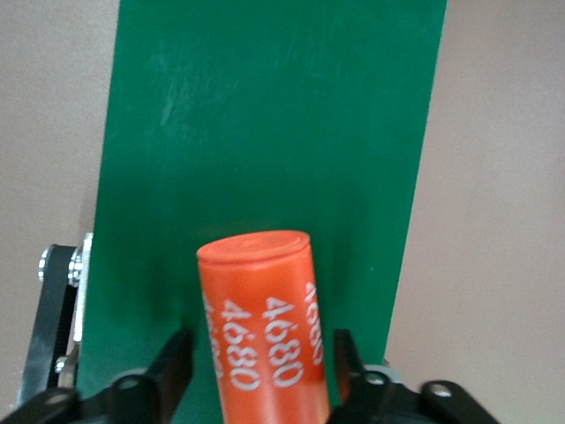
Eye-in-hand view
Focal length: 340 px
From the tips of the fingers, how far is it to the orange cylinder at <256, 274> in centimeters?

6.2

